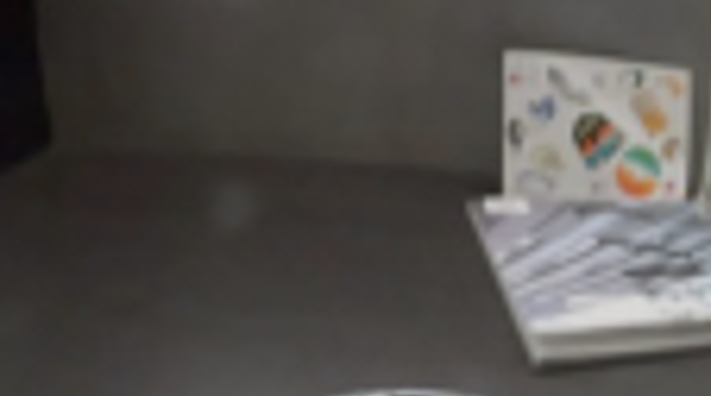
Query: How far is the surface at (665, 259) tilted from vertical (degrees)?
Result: 90
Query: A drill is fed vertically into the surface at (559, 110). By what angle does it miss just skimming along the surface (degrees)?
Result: 17
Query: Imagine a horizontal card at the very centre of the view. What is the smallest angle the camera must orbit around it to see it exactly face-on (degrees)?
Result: 67
